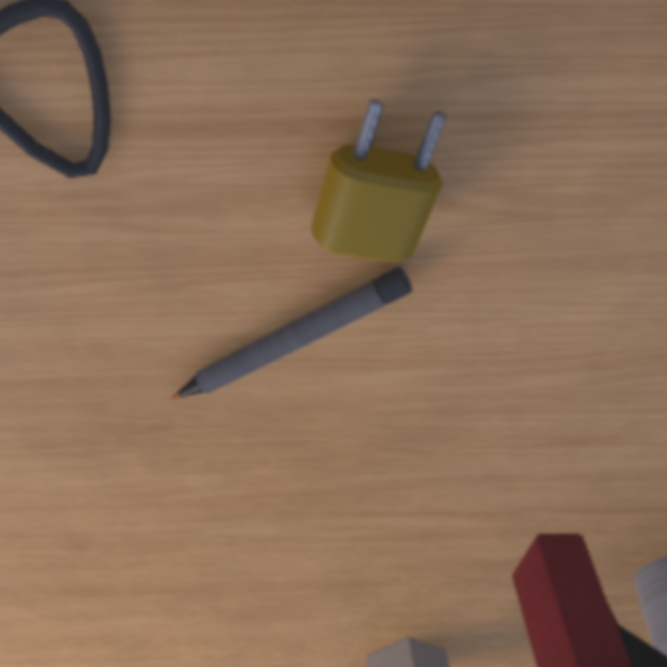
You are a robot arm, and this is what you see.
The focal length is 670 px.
Operator: How far from the camera would you say the pen at (x=301, y=332) is?
Robot: 25.4 cm
Operator: How far from the camera would you say the charger at (x=377, y=194) is?
Robot: 20.5 cm
Operator: How far from the camera would you say the spot at (x=64, y=113) is?
Robot: 19.9 cm
Operator: How far from the camera would you say the spot at (x=163, y=433) is?
Robot: 30.0 cm
Operator: How far from the camera would you say the spot at (x=520, y=417) is?
Robot: 31.6 cm
Operator: How far from the camera would you say the spot at (x=150, y=582) is?
Robot: 39.3 cm
